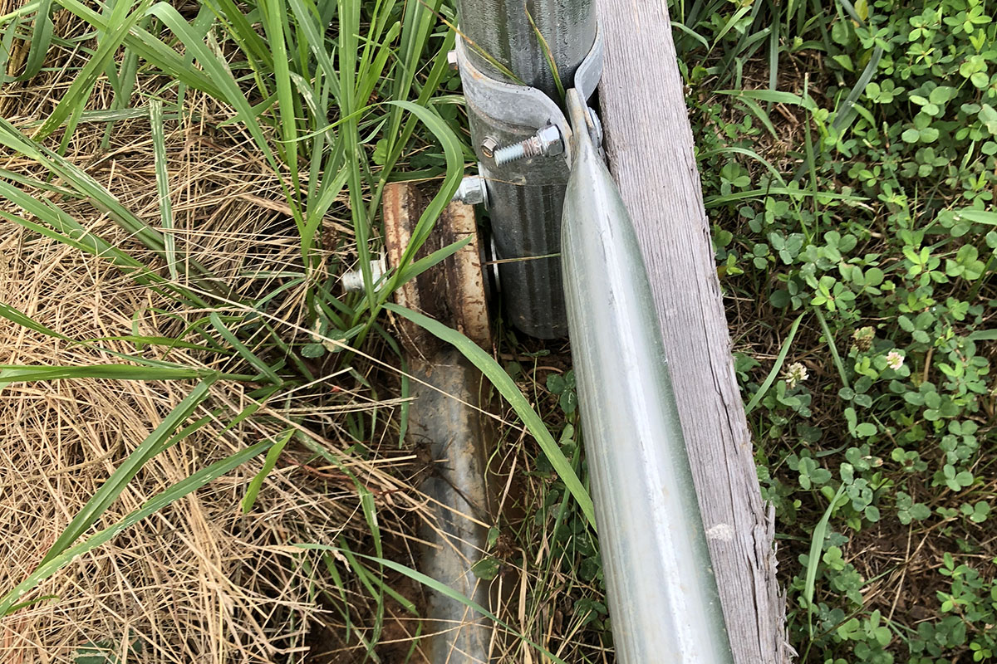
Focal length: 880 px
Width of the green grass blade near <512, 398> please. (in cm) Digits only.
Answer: 0.7
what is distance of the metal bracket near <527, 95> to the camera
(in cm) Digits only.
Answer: 31.9
